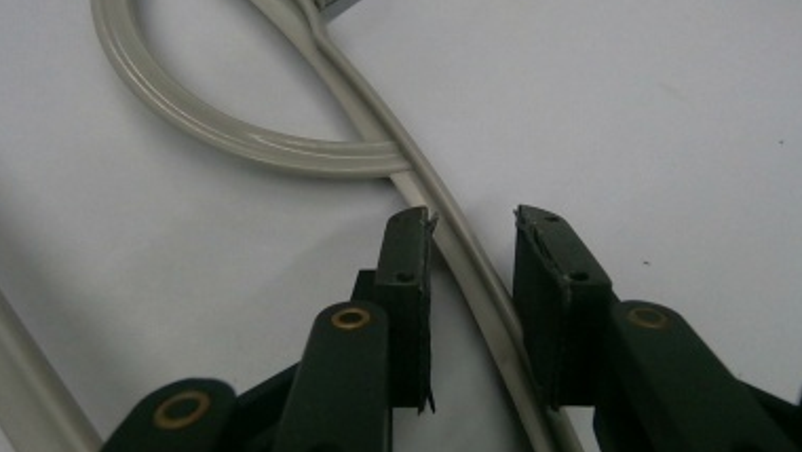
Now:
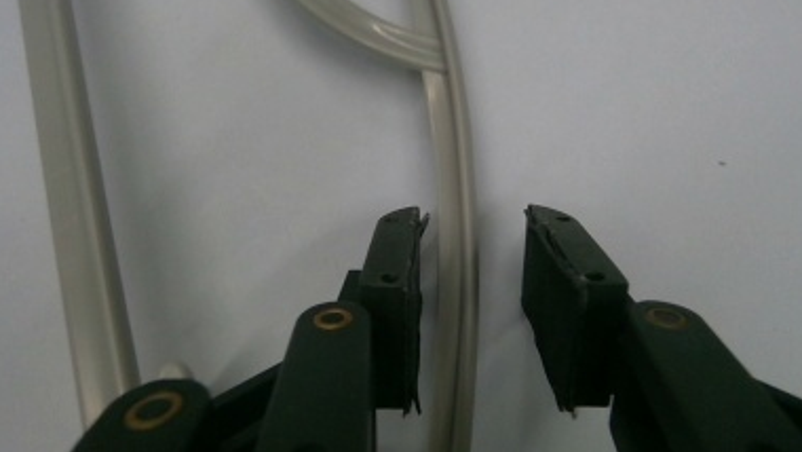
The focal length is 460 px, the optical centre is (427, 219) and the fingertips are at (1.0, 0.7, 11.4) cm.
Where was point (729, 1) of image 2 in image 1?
[665, 102]
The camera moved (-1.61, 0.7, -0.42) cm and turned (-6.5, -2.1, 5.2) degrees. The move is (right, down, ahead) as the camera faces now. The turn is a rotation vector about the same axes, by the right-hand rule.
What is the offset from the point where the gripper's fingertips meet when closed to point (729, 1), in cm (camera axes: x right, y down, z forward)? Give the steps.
Match in image 1: (665, 102)
Lens distortion: small
With the camera's turn undone = (665, 102) rotated by (6.5, 2.1, -5.2) degrees = (682, 18)
Parallax in x = 682 − 729 = -47 px
Pixels from centre = 682 − 427 = 255 px
Depth = (focal length × move right − pixels from centre × move ahead) ÷ parallax = (460 × (-1.61) − 255 × (-0.42)) ÷ (-47) = (-740.6 − (-107.1)) ÷ (-47) = -633.5 ÷ (-47) = 13.5 cm
Right of the camera ≈ 9.0 cm
Down from the camera ≈ -6.5 cm
From the fingertips = (right, down, depth) − fingertips = (9.0, -6.5, 13.5) − (1.0, 0.7, 11.4) = (8.0, -7.2, 2.1) cm
Between the fingers? no
